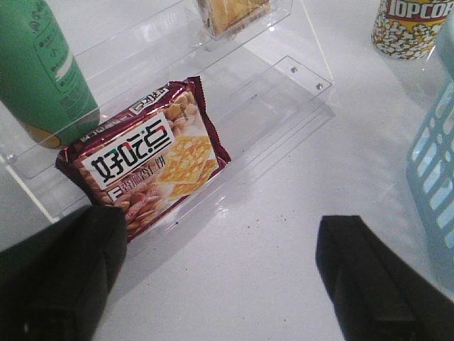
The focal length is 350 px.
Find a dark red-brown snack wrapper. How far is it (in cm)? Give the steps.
Pixel: (139, 163)
Edges: (90, 199), (209, 119)
Span in the image = √((209 − 90)² + (199 − 119)²) = 143 px
Real span ≈ 13.6 cm
Depth = focal length × real span / span in the image = 350 × 13.6 / 143 = 33.3 cm
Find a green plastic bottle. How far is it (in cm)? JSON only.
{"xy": [45, 90], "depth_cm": 26.5}
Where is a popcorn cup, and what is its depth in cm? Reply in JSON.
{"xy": [407, 26], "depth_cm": 46.4}
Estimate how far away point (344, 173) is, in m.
0.41
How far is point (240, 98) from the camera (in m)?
0.48
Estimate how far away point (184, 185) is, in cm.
36.8
